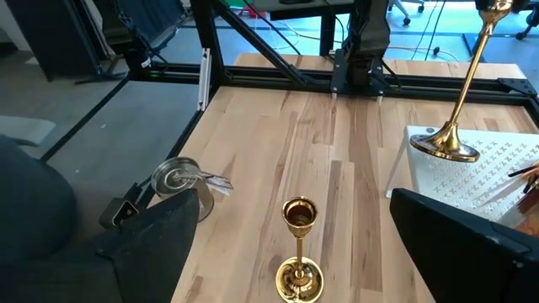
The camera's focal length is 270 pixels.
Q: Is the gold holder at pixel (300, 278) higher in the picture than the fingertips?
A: No.
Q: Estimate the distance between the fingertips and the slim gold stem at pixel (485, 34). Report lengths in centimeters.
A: Roughly 26.3 centimeters.
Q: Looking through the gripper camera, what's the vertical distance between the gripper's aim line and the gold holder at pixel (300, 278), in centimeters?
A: Down 23.9 centimeters.
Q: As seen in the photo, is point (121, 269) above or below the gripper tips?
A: Below.
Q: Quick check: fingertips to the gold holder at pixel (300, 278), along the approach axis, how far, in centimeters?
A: Roughly 19.2 centimeters.
